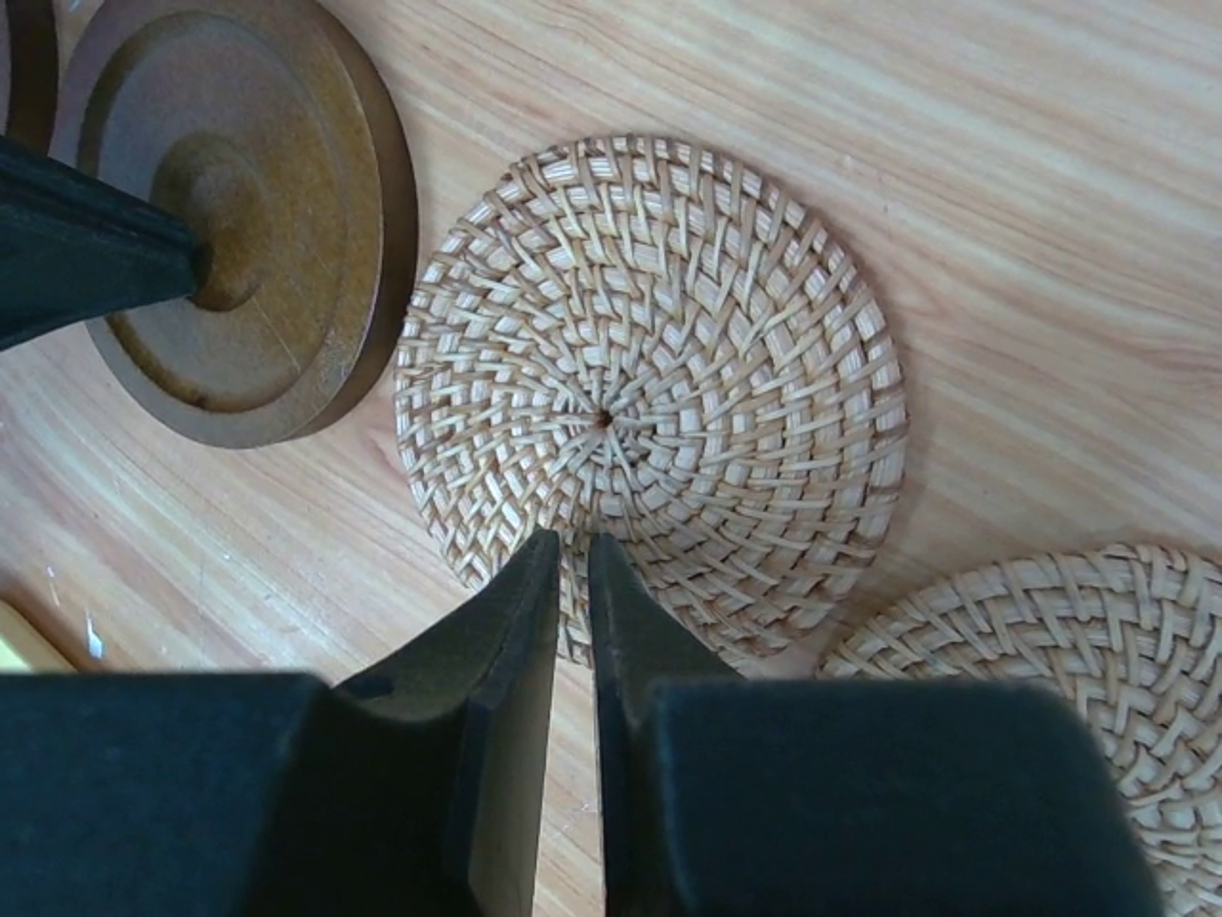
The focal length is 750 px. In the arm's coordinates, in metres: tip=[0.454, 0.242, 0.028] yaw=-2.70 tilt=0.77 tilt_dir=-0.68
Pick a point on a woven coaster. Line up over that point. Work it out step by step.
Woven coaster: pixel (646, 354)
Going straight down, the gripper lands at: (584, 544)
Gap right in the picture ≈ 0.014 m
Gap up in the picture ≈ 0.040 m
Picture right, in the arm's axes = (cos(yaw), sin(yaw)) = (cos(-2.70), sin(-2.70)) = (-0.904, -0.427)
Picture up, in the arm's axes = (-sin(yaw), cos(yaw)) = (0.427, -0.904)
Move = gap right × picture right + gap up × picture up = 0.014 × (-0.904, -0.427) + 0.040 × (0.427, -0.904) = (0.004, -0.042) m
Goal = tip + move = (0.454, 0.242) + (0.004, -0.042) = (0.458, 0.200) m
Distance to move = √(0.004² + (-0.042)²) = 0.042 m
Lined up already (within 0.02 m)? 0.042 ≥ 0.02, so no
